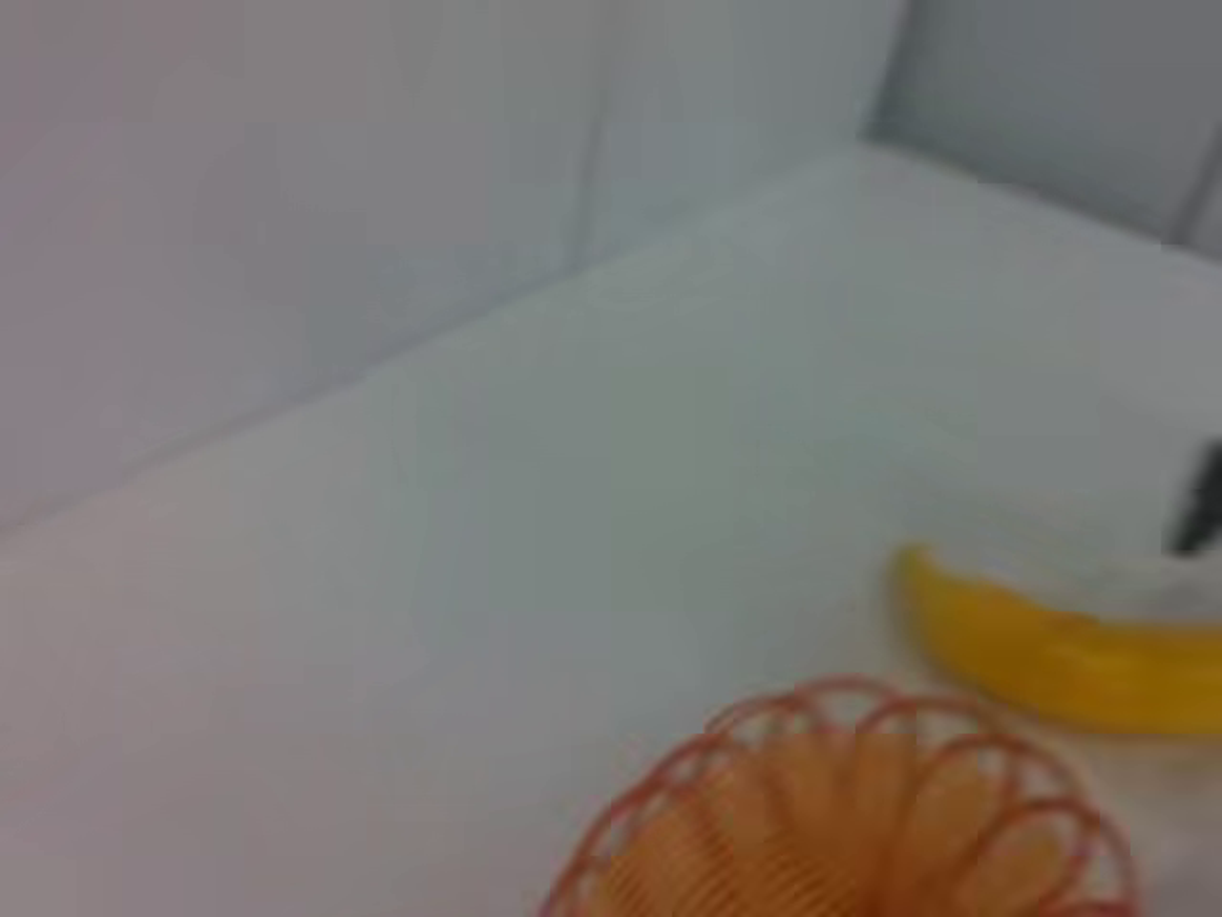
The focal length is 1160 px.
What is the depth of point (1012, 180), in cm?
87.0
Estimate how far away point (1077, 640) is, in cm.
41.9
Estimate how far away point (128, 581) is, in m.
0.42
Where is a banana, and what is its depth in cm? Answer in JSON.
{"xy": [1079, 669], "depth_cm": 41.1}
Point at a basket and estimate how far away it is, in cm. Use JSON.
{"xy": [842, 797], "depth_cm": 35.5}
